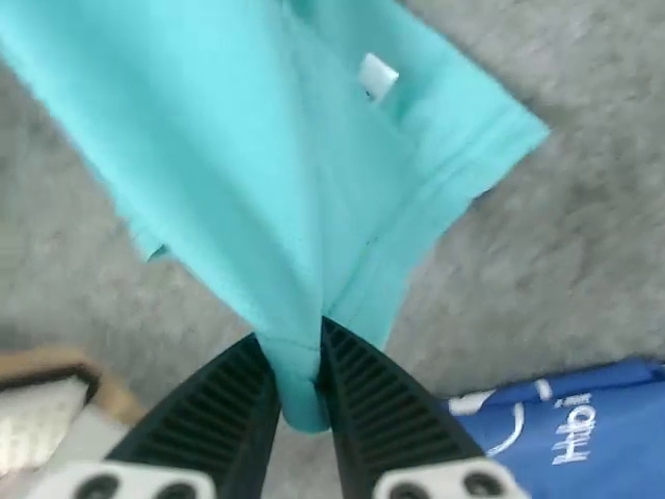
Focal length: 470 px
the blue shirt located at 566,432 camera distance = 255 millimeters
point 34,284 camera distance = 230 millimeters
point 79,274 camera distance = 230 millimeters
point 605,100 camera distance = 216 millimeters
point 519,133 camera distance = 205 millimeters
